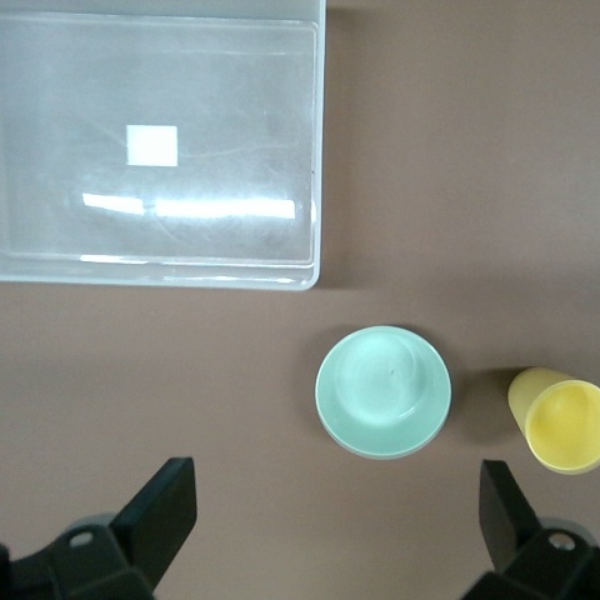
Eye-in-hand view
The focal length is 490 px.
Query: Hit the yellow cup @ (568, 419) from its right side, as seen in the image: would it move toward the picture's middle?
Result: Yes.
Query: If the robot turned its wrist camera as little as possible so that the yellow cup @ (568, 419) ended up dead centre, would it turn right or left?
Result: Right.
